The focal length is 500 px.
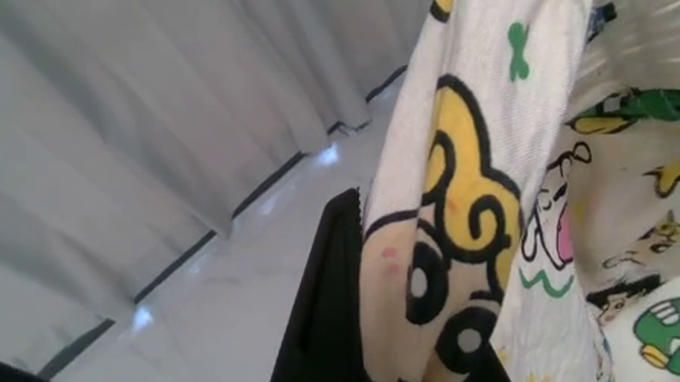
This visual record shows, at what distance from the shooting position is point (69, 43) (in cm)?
107.9

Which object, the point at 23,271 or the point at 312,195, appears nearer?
the point at 23,271

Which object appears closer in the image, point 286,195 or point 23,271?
point 23,271

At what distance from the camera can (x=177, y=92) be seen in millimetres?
1292

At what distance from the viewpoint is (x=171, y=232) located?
1477mm

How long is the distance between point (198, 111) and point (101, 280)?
22.06 inches

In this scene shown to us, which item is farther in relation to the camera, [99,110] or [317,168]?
[317,168]

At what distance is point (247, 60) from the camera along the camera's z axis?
136.1 centimetres

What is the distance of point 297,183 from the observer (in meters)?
1.54

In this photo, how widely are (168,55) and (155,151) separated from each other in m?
0.26

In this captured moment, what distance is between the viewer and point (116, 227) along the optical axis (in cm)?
137.2

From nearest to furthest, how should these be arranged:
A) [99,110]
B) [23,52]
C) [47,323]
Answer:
[23,52] < [99,110] < [47,323]

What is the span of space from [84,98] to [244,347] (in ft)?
2.39

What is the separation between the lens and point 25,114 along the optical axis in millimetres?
1091

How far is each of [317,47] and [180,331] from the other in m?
0.88

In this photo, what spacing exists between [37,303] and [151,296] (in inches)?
12.15

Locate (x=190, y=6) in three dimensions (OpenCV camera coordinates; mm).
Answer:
(-360, -443, 1202)

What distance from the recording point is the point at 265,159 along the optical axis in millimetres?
1544

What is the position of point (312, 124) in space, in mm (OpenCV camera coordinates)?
(-83, -199, 1500)

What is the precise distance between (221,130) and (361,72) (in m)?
0.47

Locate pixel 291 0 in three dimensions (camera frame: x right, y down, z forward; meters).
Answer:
(-0.122, -0.472, 1.251)

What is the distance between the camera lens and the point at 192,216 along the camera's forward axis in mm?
1480

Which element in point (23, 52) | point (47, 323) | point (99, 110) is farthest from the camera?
point (47, 323)
